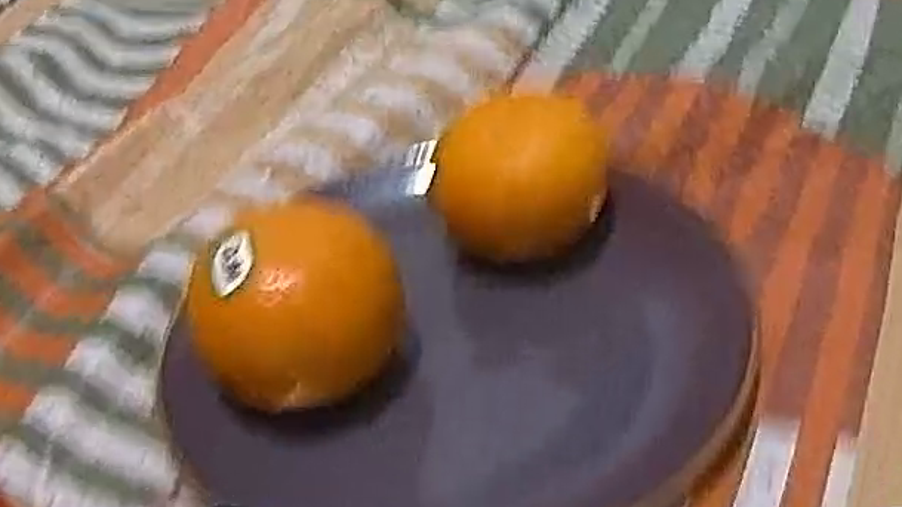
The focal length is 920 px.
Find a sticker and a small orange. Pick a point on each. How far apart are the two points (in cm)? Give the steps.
Sticker: at (231, 264), depth ≈ 25.2 cm
Small orange: at (296, 310), depth ≈ 24.9 cm
Difference in the image plane ≈ 2.4 cm
Depth difference = 25.2 - 24.9 = 0.3 cm
Distance = √(difference in the image plane² + depth difference²) = √(2.4² + 0.3²) = 2.4 cm
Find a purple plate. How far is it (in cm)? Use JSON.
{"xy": [560, 405], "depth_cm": 27.3}
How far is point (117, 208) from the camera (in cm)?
35.7
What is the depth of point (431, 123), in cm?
38.7
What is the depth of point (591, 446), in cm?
25.7
